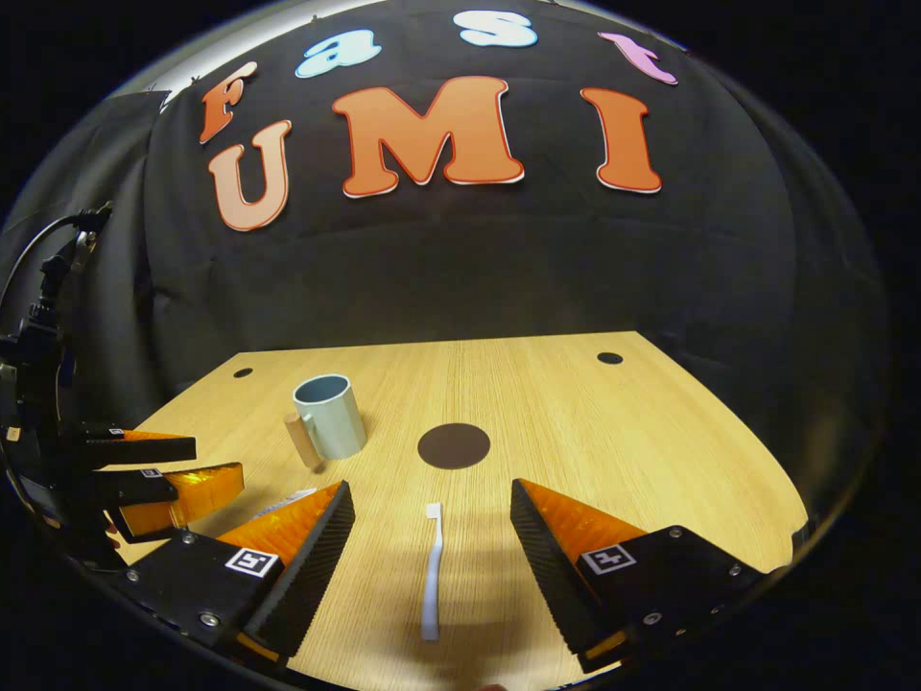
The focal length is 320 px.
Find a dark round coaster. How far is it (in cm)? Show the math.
Location: (452, 447)
Endpoints: (418, 446), (489, 446)
Apparent size = 489 - 418 = 71 px
Physical size ≈ 8.4 cm
Depth = focal length * physical size / apparent size = 320 * 8.4 / 71 = 37.9 cm
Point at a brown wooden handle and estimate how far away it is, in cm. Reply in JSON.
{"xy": [295, 425], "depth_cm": 31.0}
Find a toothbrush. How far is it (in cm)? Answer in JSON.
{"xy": [431, 507], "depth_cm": 27.9}
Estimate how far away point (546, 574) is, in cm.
8.2
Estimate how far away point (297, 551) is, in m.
0.084
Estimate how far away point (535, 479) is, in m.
0.293
